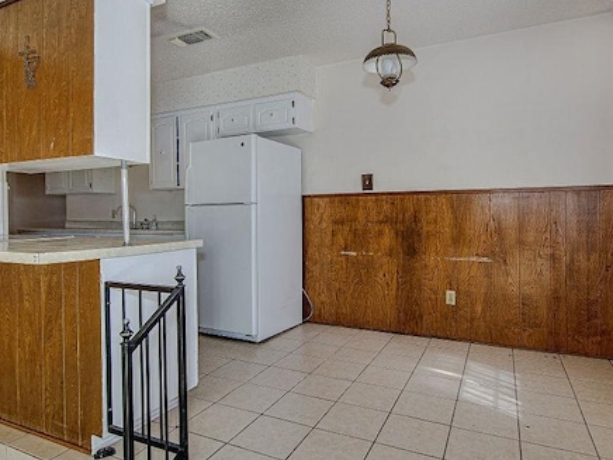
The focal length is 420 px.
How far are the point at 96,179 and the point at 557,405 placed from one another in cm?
490

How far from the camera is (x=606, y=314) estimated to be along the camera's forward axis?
299 centimetres

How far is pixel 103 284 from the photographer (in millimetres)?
1834

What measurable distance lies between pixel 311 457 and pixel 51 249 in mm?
1439

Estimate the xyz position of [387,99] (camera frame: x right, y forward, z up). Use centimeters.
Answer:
(72, 363, 116)

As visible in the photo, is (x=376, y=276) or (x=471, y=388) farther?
(x=376, y=276)

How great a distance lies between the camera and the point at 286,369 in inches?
113

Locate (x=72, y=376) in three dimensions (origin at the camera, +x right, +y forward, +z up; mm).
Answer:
(-1036, 1871, -643)

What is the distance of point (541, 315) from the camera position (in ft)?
10.4

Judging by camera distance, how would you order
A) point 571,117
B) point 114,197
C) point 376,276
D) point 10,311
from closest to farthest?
point 10,311 < point 571,117 < point 376,276 < point 114,197

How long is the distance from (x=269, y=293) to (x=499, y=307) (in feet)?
6.01

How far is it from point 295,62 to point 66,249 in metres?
2.66

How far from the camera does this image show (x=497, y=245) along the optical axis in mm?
3270

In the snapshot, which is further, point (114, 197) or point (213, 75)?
point (114, 197)

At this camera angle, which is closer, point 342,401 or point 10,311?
point 10,311

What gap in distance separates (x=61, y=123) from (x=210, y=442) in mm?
1635

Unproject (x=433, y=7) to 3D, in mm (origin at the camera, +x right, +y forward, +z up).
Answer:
(876, 2793, 1530)

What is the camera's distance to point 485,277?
10.9 feet

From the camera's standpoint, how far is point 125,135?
1977 millimetres

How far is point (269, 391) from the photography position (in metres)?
2.52

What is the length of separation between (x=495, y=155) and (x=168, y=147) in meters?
3.19

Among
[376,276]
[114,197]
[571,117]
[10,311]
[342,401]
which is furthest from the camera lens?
[114,197]

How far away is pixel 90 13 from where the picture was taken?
1791mm
